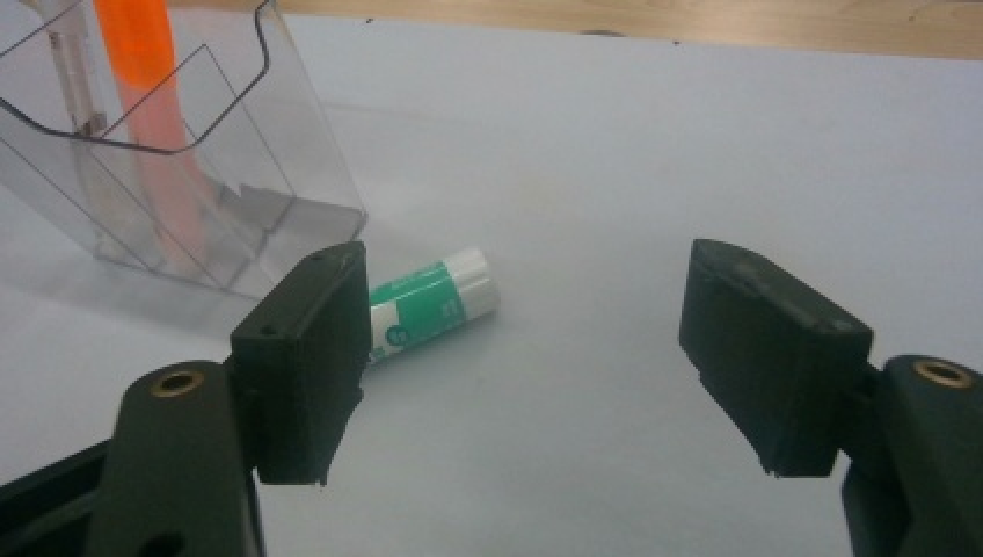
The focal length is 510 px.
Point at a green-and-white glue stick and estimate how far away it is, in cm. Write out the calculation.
Position in the image: (434, 305)
Endpoints: (413, 273), (440, 335)
Size in pixels = √((440 - 413)² + (335 - 273)²) = 68 px
Actual size ≈ 2.4 cm
Distance from the camera = focal length · actual size / size in pixels = 510 · 2.4 / 68 = 18.0 cm
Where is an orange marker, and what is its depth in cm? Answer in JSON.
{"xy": [144, 82], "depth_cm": 17.1}
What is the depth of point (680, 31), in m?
0.33
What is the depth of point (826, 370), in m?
0.07
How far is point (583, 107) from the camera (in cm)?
26.6
